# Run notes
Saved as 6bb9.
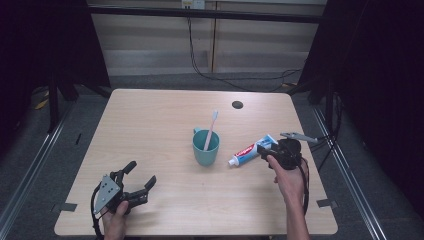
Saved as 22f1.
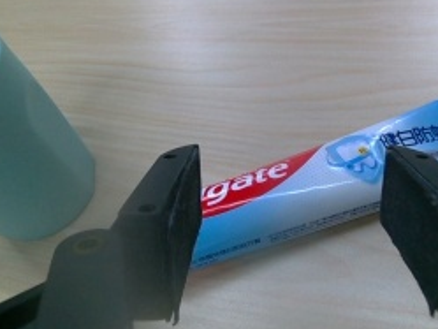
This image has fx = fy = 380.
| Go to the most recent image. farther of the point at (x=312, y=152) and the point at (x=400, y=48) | point at (x=400, y=48) |
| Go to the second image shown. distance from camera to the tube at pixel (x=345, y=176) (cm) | 18.0 |
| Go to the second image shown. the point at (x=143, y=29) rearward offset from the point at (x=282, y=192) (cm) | 16.1 |
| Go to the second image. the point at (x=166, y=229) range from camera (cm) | 7.2 |
